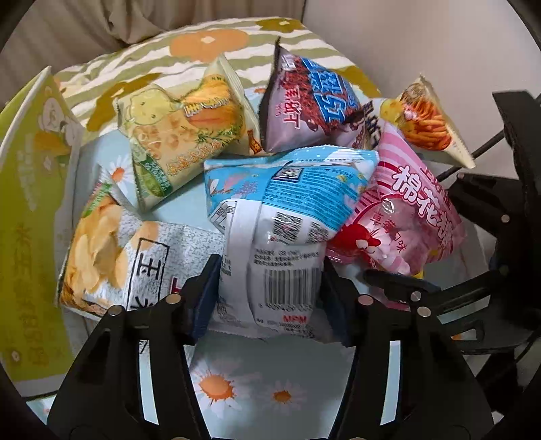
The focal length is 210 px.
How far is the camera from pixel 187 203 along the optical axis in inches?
6.47

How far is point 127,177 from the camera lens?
0.17 meters

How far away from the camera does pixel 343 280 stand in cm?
8.7

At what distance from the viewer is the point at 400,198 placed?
11.3cm

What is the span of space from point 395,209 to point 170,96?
0.18m

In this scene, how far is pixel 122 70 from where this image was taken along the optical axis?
0.49m

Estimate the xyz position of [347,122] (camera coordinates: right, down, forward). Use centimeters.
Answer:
(5.3, -5.8, 12.8)

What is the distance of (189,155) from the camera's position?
14.8cm

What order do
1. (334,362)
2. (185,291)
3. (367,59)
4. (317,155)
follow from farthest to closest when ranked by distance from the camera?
(367,59) → (334,362) → (317,155) → (185,291)

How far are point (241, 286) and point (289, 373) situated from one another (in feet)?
0.31

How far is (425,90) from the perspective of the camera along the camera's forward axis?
0.484 ft

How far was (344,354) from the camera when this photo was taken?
0.413 ft

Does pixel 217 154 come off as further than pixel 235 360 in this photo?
Yes

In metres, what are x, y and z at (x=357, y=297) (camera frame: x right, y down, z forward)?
(0.035, 0.036, 0.073)

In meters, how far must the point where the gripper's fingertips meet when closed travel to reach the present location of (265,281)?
0.04

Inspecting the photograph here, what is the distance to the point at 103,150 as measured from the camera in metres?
0.18

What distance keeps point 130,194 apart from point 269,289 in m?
0.16

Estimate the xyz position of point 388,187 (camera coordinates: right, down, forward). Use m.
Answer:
(0.071, -0.012, 0.110)

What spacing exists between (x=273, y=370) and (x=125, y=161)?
232 mm

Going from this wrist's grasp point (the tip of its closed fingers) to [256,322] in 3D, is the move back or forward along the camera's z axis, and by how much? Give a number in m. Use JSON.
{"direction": "back", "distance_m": 0.035}

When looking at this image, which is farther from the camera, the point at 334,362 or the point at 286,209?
the point at 334,362

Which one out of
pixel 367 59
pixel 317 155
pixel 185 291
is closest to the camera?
pixel 185 291

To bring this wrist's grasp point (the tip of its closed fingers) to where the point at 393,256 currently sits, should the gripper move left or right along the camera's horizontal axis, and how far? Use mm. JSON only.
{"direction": "right", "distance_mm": 74}

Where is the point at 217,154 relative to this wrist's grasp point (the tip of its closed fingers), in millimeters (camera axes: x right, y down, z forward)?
(-42, -77, 29)

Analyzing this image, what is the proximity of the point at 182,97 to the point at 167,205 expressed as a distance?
9.2 cm

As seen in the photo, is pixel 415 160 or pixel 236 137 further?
pixel 236 137

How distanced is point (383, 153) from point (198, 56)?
0.69 meters
